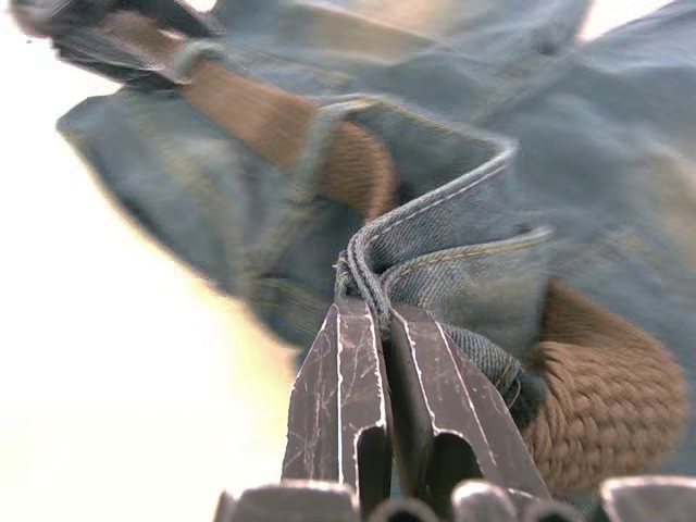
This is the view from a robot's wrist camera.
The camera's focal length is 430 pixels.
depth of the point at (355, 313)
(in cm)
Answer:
Maybe 7.9 centimeters.
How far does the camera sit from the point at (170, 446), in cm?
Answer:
The point at (170, 446) sits about 17.2 centimeters away.
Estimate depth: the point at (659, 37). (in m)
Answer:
0.258 meters.
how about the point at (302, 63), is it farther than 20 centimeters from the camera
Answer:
yes
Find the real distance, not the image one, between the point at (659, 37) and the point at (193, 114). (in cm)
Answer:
About 28.3 centimeters, straight-line.
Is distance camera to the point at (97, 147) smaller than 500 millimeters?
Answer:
yes
